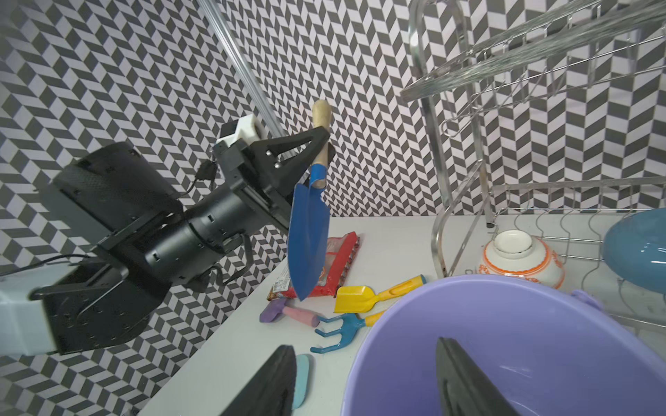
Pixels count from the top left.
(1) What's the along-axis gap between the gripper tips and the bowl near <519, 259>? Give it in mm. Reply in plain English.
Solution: The bowl near <519, 259> lies ahead of the gripper tips, along the gripper axis, by 192 millimeters.
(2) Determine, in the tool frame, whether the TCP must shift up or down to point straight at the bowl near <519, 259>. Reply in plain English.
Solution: In the end effector's frame, the vertical direction toward the bowl near <519, 259> is down.
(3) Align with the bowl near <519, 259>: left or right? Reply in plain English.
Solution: For alignment with the bowl near <519, 259>, the direction of travel is right.
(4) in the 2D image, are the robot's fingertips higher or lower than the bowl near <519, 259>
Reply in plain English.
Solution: The robot's fingertips are lower in the 2D image.
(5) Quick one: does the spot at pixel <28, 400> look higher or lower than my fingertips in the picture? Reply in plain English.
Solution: The spot at pixel <28, 400> is lower in the picture.
